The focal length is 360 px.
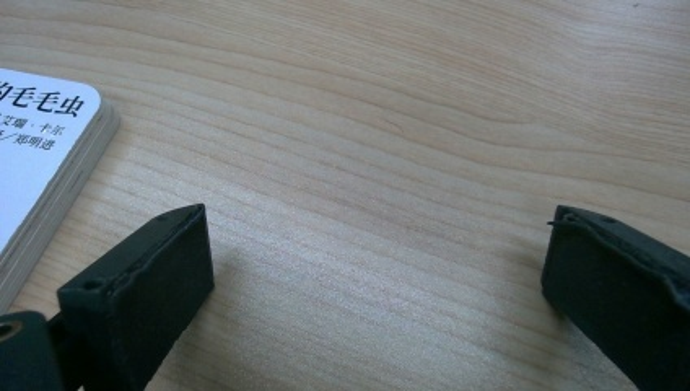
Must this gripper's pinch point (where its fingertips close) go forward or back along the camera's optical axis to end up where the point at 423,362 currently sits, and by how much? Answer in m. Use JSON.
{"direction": "back", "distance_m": 0.024}

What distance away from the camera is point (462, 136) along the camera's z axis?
0.118m

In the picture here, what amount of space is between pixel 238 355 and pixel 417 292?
0.049 metres

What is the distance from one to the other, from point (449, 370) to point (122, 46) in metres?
0.162

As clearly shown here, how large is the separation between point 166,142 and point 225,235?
0.041 meters

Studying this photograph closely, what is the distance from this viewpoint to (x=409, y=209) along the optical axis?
0.106 metres

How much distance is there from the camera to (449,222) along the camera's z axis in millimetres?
104

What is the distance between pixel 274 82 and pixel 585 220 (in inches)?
4.15

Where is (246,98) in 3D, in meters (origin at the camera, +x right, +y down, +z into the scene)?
(-0.035, -0.035, 0.126)

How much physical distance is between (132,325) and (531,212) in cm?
10.4

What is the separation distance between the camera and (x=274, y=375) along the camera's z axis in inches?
3.43

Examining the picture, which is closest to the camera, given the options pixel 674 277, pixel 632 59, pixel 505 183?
pixel 674 277

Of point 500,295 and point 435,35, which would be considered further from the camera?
point 435,35

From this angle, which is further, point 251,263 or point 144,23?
point 144,23

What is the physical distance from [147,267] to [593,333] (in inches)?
3.39

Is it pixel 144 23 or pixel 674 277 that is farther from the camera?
pixel 144 23

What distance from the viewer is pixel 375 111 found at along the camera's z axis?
123 mm

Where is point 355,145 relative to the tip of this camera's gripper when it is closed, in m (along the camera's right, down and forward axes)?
(-0.005, -0.023, 0.004)

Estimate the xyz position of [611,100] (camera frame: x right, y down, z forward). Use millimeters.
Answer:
(95, -34, 124)

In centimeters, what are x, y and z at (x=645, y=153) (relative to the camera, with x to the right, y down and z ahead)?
(9.8, -1.3, 11.4)

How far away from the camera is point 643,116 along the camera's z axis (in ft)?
0.397

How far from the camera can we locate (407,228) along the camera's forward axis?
10.4 centimetres

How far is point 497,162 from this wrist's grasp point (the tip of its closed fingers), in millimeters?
44

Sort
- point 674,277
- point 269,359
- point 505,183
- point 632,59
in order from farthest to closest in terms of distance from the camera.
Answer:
point 632,59 > point 505,183 > point 269,359 > point 674,277

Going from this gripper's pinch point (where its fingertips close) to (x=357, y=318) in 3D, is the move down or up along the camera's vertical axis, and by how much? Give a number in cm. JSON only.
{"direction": "down", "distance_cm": 2.6}

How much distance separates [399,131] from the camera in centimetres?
11.9

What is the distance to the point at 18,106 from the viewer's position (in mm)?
111
